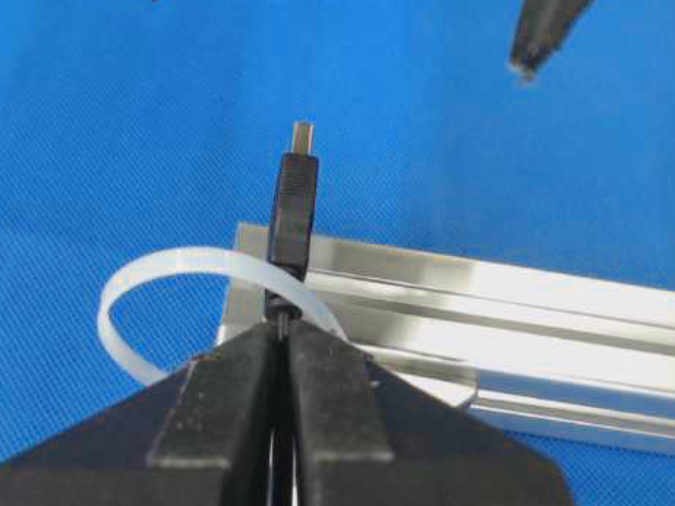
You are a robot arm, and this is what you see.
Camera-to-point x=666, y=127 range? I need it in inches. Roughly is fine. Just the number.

12

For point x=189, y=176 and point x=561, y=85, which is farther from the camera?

point x=561, y=85

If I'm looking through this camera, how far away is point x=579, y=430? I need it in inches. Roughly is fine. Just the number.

9

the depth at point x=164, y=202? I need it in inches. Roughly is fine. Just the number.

10

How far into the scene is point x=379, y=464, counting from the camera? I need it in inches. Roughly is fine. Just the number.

4

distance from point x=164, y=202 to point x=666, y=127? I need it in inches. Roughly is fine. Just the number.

6

